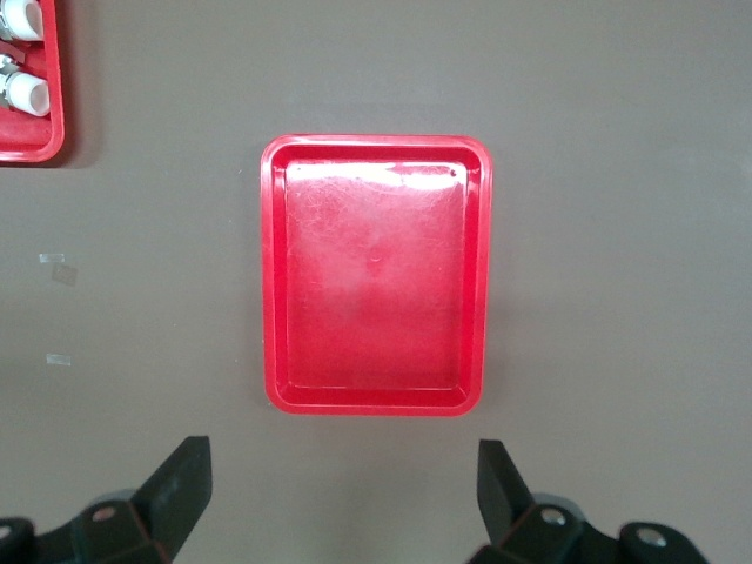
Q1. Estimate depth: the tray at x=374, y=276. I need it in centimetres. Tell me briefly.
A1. The depth is 56 cm.

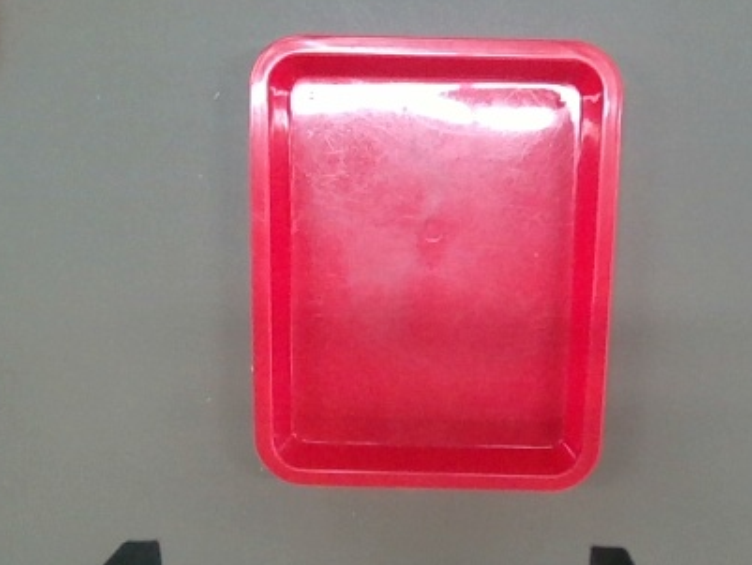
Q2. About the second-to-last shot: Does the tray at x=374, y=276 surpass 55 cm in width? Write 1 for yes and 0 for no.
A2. 0

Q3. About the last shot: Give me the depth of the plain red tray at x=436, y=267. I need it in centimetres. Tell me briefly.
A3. It's 56 cm away.

